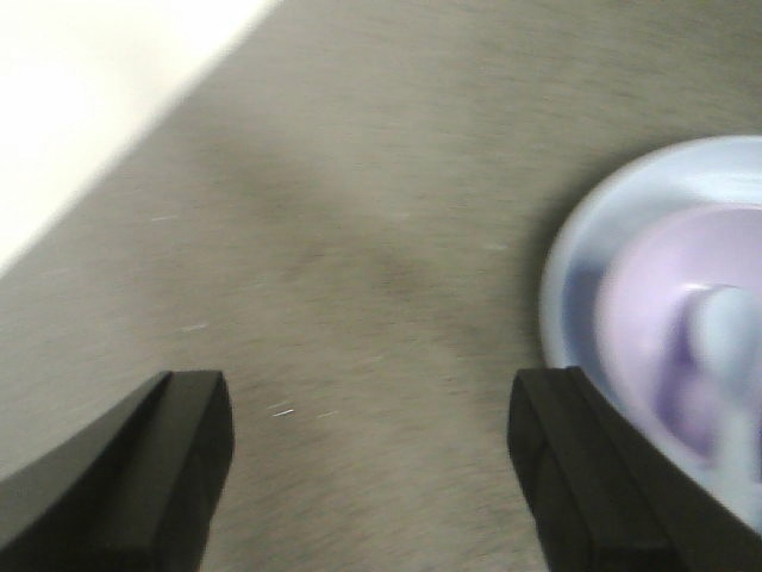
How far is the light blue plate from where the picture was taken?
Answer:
0.355 meters
